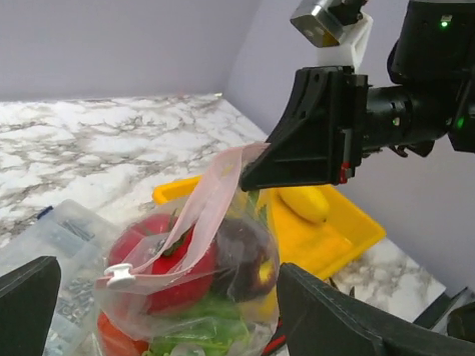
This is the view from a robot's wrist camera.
| the red tomato at pixel (179, 296) from gripper fingertips (centimetres) | 12 |
